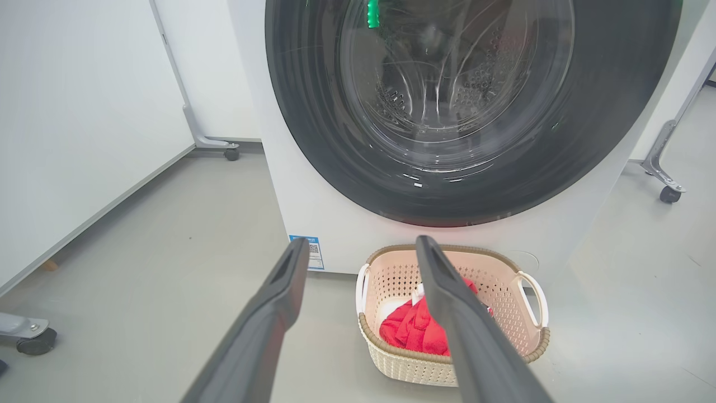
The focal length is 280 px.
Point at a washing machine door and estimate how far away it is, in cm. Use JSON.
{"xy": [603, 112], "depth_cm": 29.8}
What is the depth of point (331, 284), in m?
0.591
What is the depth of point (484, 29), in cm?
33.5
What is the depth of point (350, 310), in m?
0.540
